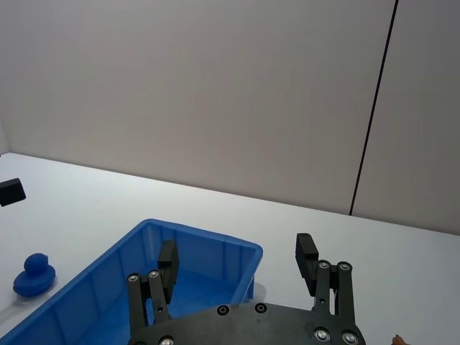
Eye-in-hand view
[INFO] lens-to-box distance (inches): 13.5
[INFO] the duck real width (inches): 1.6
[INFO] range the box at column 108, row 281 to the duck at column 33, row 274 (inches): 4.5
